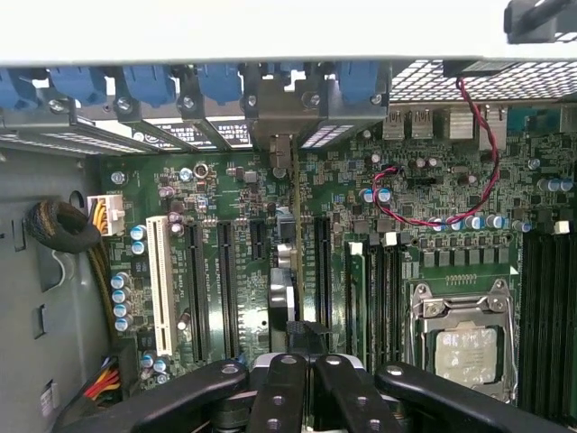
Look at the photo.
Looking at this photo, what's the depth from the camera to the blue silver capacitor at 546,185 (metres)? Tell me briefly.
Roughly 0.23 m from the viewpoint.
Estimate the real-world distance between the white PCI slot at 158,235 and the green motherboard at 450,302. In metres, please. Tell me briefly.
Just about 0.19 m.
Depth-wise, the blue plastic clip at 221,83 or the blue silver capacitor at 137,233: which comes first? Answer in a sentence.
The blue plastic clip is nearer.
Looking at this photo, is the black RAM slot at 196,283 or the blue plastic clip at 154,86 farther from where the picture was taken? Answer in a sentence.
The black RAM slot lies farther out.
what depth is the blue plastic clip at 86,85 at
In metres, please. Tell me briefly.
Around 0.10 m.
